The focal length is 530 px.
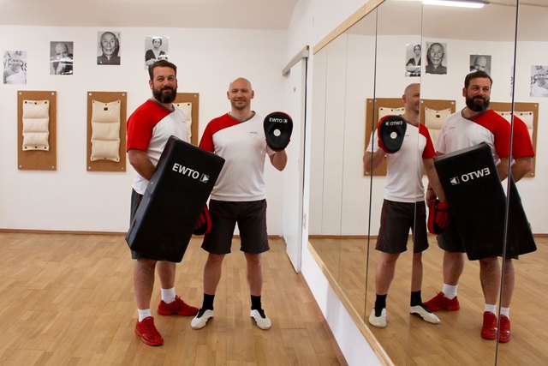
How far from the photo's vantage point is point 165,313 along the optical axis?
3559 mm

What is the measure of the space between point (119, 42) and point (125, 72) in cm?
35

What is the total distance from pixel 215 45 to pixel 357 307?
14.2 feet

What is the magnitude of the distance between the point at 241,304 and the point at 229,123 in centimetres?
135

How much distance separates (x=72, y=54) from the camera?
614 cm

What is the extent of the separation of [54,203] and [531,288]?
6098mm

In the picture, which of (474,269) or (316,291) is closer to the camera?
(474,269)

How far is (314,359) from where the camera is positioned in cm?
291

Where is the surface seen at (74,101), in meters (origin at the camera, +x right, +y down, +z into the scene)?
(-2.31, -0.94, 6.18)

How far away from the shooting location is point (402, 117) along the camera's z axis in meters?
1.98

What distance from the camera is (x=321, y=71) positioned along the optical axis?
3658 millimetres

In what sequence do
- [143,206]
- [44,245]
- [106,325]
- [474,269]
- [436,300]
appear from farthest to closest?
[44,245] → [106,325] → [143,206] → [436,300] → [474,269]

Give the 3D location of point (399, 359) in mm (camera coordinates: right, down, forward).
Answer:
(472, 664, 2010)

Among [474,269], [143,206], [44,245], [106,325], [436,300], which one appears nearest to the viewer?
[474,269]

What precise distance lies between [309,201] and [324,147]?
0.72 meters

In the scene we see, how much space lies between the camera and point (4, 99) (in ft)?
20.3

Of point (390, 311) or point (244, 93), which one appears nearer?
point (390, 311)

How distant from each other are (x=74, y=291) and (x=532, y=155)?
3.71 m

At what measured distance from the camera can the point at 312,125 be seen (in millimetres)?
4074

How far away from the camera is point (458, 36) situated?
1361mm

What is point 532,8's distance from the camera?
1.08 meters

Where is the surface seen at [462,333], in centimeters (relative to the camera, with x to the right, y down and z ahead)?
(50, 39, 140)
